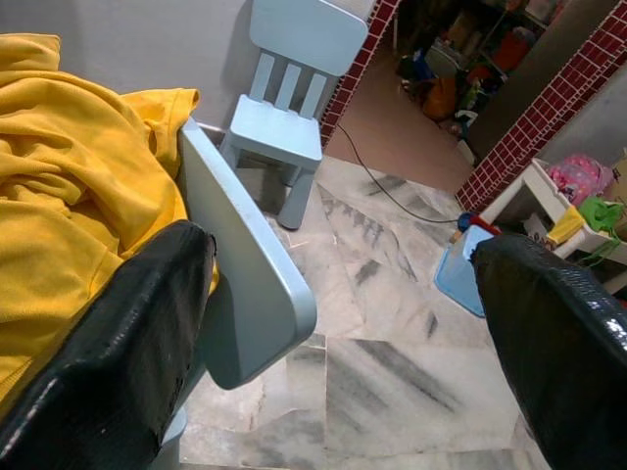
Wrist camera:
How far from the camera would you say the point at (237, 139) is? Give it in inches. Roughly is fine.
45 inches
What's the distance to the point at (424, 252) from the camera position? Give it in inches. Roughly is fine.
61 inches
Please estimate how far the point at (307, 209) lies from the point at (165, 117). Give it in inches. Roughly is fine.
40 inches
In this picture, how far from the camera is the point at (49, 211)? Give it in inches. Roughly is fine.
11 inches
